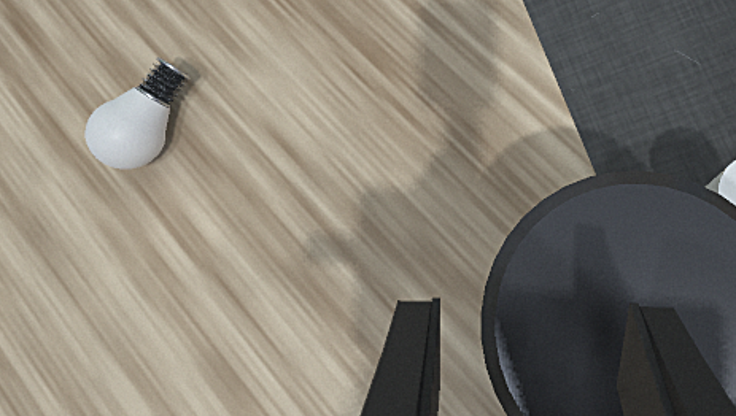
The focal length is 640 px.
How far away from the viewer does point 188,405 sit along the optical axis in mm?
295

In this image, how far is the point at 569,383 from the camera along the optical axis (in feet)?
0.47

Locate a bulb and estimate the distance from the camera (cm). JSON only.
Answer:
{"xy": [135, 119], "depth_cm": 29.4}

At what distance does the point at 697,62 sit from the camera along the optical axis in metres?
0.24

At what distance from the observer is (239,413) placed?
0.942 feet

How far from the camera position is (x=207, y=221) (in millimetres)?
305

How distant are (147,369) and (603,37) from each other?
0.800 feet

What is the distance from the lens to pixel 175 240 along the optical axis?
0.31 m

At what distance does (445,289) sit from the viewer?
0.27m

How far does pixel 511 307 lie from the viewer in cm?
15.0

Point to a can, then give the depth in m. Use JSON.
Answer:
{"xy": [588, 291], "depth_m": 0.145}

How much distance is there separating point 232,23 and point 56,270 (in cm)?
14.0

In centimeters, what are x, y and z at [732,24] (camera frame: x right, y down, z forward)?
(15.2, -7.6, 24.3)

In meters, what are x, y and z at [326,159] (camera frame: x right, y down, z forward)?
(-0.017, -0.022, 0.292)
